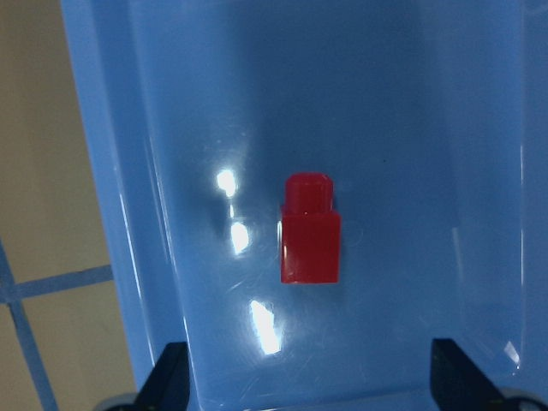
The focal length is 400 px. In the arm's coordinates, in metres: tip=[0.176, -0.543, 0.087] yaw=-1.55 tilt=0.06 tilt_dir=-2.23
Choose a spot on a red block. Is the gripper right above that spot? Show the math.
Red block: at (311, 224)
Going straight down, the gripper lands at: (290, 278)
Offset right in the image ≈ 0.010 m
Offset up in the image ≈ 0.040 m
Image right, in the arm's axes = (cos(yaw), sin(yaw)) = (cos(-1.55), sin(-1.55)) = (0.021, -1.000)
Image up, in the arm's axes = (-sin(yaw), cos(yaw)) = (1.000, 0.021)
Move = offset right × image right + offset up × image up = 0.010 × (0.021, -1.000) + 0.040 × (1.000, 0.021) = (0.040, -0.009) m
Goal = tip + move = (0.176, -0.543) + (0.040, -0.009) = (0.216, -0.552) m
Distance to move = √(0.040² + (-0.009)²) = 0.041 m
Lined up (within 0.02 m)? 0.041 ≥ 0.02, so no
